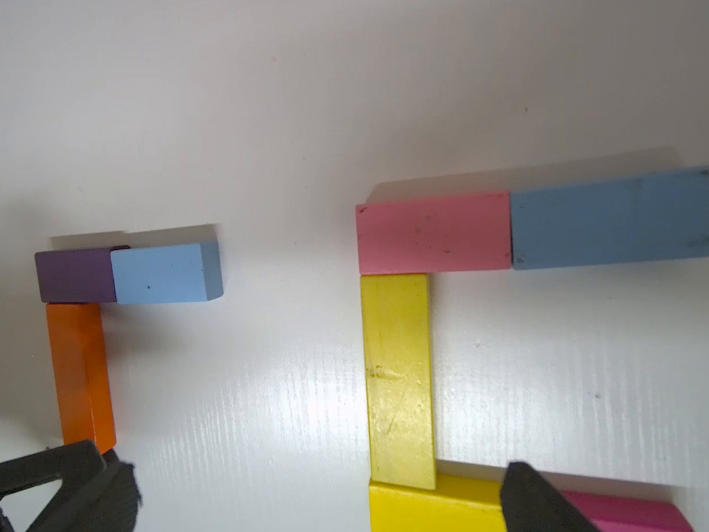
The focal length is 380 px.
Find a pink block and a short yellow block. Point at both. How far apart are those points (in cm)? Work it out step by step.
Pink block: at (432, 232), depth ≈ 15.7 cm
Short yellow block: at (435, 521), depth ≈ 17.0 cm
Offset in the image plane ≈ 11.8 cm
Depth offset = 17.0 - 15.7 = 1.3 cm
Distance = √(offset in the image plane² + depth offset²) = √(11.8² + 1.3²) = 11.9 cm
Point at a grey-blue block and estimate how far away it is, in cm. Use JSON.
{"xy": [613, 217], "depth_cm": 13.6}
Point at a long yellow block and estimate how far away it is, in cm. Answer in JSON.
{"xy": [398, 378], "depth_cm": 16.8}
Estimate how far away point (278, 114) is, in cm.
18.8
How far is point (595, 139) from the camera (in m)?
0.150
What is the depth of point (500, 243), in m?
0.149
